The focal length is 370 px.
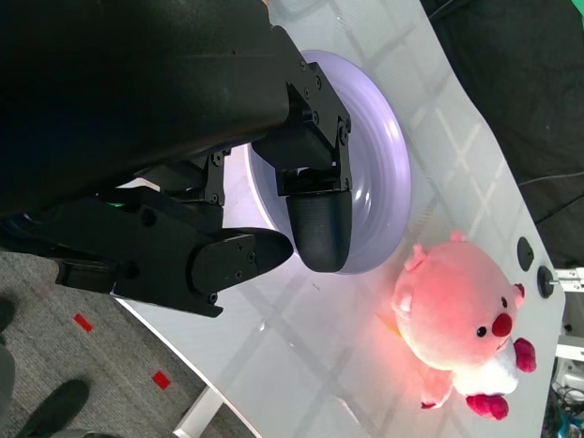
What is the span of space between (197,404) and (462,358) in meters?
0.802

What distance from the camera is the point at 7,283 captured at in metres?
0.751

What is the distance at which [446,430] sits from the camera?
428 mm

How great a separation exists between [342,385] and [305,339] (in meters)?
0.062

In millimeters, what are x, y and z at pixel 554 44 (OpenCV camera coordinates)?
(526, -351, 735)

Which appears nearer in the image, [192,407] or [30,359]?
[30,359]

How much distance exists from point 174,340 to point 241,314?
0.176ft

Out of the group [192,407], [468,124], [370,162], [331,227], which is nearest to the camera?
[331,227]

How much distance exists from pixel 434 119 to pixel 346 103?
0.192 metres

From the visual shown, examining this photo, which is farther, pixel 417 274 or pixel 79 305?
pixel 79 305

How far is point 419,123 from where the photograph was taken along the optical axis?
47.2cm

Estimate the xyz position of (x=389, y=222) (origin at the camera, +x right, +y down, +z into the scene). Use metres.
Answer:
(0.097, 0.004, 0.370)

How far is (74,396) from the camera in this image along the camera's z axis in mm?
786

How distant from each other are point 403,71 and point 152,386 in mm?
883

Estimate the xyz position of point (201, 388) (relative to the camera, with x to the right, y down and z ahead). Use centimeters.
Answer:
(-24.0, 45.0, 98.0)

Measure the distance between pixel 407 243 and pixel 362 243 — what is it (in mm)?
92

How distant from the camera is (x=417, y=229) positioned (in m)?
0.440

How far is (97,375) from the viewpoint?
83.2cm

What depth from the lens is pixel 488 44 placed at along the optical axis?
2.656 ft

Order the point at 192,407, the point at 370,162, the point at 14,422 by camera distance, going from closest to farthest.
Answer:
the point at 370,162 < the point at 14,422 < the point at 192,407

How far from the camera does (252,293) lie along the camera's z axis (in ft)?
0.943

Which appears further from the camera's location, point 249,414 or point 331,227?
point 249,414

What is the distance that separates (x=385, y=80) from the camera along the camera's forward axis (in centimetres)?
43.6
